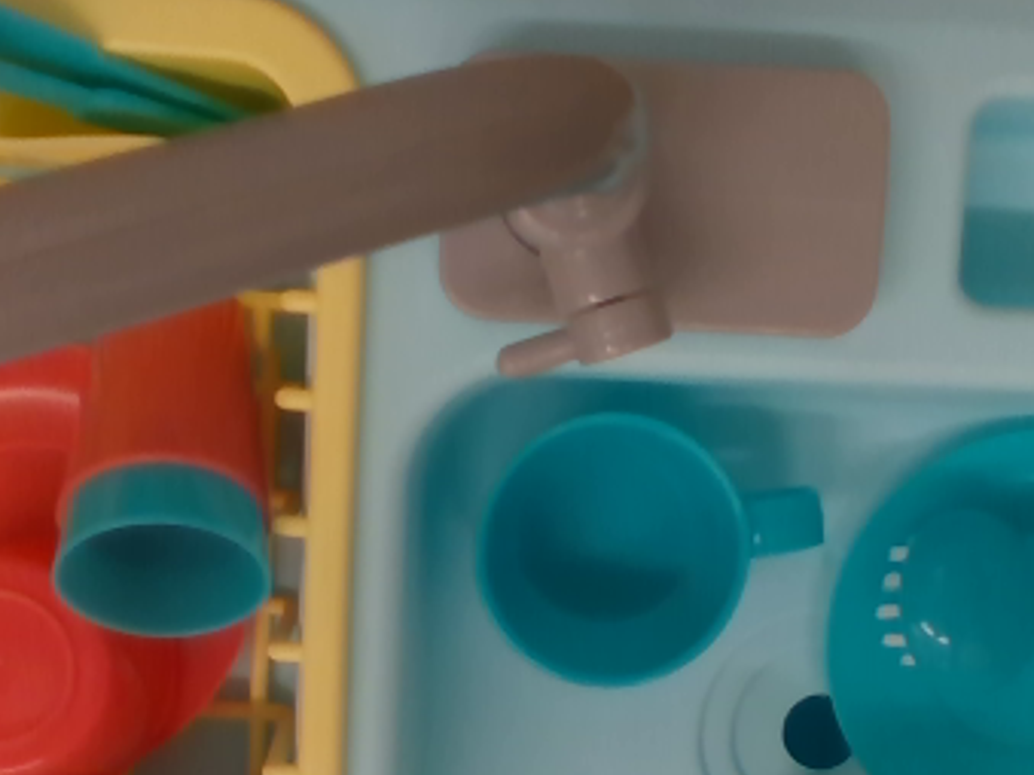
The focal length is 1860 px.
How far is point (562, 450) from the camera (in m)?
0.408
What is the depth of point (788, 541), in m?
0.401
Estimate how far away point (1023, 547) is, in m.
0.416
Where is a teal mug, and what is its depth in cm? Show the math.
Pixel: (620, 535)
Edges: (513, 642), (712, 458)
Size in pixels = √((712 - 513)² + (642 - 458)²) = 271 px
Real size ≈ 5.9 cm
Distance from the camera = focal length × real size / size in pixels = 1860 × 5.9 / 271 = 40.5 cm
